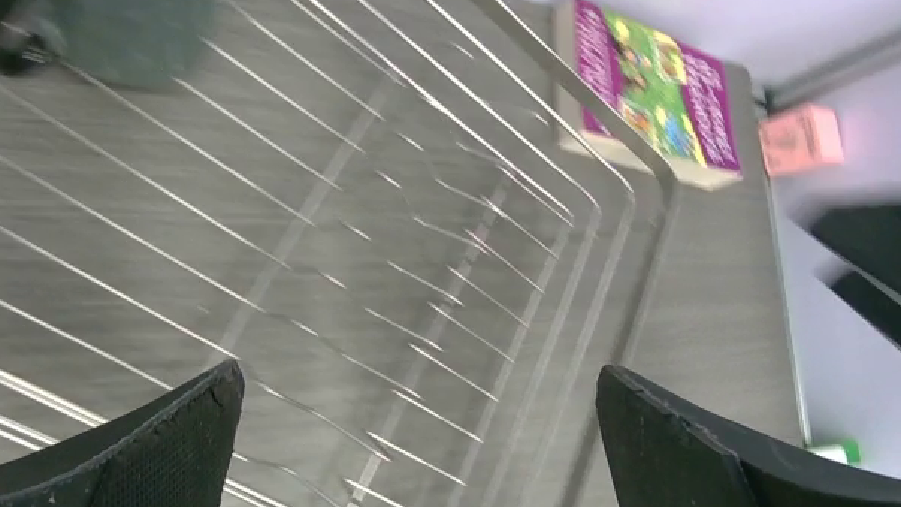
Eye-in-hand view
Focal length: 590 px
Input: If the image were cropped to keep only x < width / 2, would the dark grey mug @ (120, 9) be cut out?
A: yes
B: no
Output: B
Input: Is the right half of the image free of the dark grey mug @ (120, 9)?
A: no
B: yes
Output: B
